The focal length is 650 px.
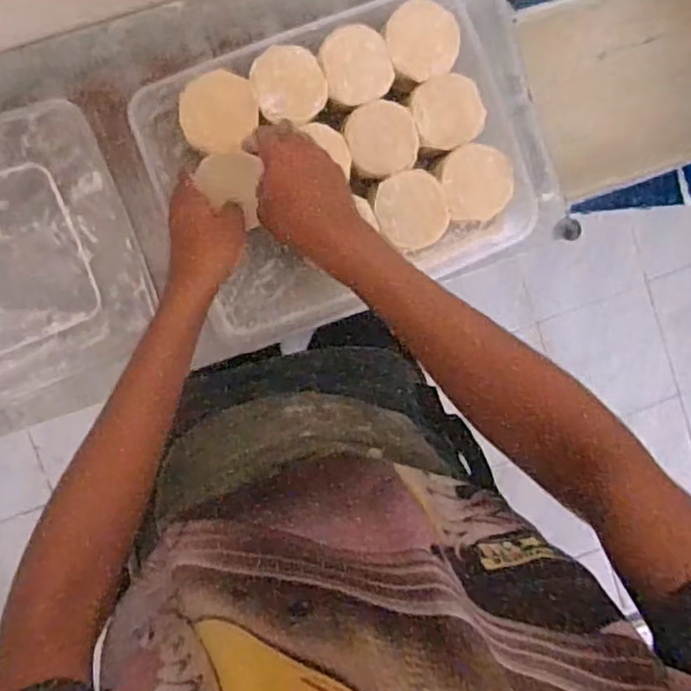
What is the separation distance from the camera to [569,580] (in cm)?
37.3

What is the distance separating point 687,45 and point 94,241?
79.1cm

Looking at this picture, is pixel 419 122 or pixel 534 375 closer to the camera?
pixel 534 375

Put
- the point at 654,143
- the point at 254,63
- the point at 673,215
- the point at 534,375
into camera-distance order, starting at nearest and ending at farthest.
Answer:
the point at 534,375, the point at 254,63, the point at 654,143, the point at 673,215

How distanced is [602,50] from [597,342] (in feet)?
2.993

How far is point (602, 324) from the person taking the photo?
1.637 metres

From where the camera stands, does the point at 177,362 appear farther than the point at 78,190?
No

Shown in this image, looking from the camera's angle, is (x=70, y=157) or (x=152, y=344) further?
(x=70, y=157)

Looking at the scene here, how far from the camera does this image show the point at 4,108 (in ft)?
2.093

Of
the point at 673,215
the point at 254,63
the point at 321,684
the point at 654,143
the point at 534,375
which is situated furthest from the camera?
the point at 673,215

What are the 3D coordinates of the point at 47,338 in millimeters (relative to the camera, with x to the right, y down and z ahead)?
(-318, -9, 672)

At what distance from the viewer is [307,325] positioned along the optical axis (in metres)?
0.719

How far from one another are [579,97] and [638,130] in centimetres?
10.5

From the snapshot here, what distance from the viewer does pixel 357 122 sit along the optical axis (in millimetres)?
663

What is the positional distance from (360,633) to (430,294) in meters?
0.260

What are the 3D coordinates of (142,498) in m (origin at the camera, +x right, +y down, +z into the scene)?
(-0.146, 0.107, 0.465)

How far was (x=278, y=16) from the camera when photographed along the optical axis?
0.696 meters

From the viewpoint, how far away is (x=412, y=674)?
295 millimetres

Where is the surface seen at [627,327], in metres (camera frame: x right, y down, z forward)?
(0.677, -0.052, 1.659)

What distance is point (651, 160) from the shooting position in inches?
37.33

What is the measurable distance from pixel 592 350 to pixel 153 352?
1.379 m

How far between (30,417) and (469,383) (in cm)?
47.2

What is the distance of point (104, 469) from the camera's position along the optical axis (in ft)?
1.494
